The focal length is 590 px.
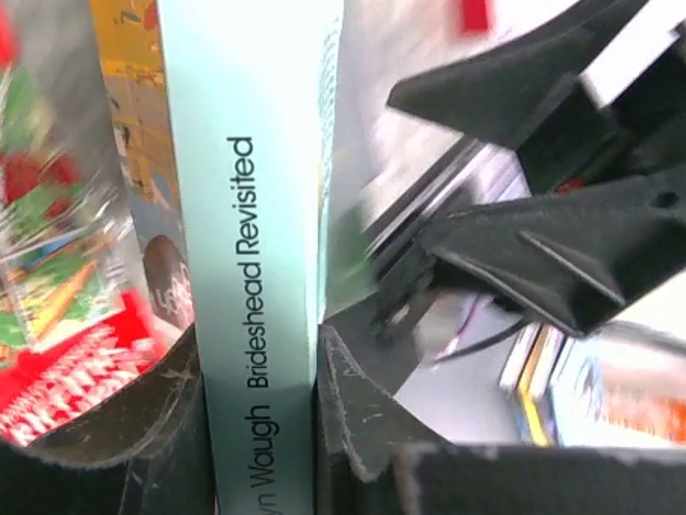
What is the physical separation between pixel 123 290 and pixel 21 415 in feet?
0.21

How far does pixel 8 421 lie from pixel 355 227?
28.2cm

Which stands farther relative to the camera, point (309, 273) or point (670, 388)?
point (670, 388)

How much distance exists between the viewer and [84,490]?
4.4 cm

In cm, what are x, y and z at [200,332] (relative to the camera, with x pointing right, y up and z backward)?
(-2.3, -1.2, -9.5)

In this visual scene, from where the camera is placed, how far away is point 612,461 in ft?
0.11

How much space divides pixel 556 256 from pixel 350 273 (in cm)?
21.7

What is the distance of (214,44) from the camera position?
0.07m

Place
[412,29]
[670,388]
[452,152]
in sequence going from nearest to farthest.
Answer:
1. [412,29]
2. [452,152]
3. [670,388]

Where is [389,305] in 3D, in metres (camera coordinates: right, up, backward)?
(0.039, -0.041, -0.512)

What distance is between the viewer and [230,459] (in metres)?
0.10

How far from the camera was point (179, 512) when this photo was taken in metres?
0.07

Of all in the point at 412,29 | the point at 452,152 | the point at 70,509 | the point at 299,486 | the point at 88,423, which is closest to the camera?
the point at 70,509

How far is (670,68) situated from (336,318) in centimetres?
27.5

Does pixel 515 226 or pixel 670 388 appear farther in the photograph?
pixel 670 388

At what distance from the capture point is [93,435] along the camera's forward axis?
7.4 cm

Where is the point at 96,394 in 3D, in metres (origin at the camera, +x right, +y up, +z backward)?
(-0.103, -0.057, -0.240)

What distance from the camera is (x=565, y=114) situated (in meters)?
0.29

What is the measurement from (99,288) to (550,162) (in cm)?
21.9

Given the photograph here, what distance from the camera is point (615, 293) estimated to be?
0.749ft

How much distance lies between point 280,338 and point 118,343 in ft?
0.58

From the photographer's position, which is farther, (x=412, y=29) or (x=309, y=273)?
(x=412, y=29)

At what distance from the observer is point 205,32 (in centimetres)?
7.5
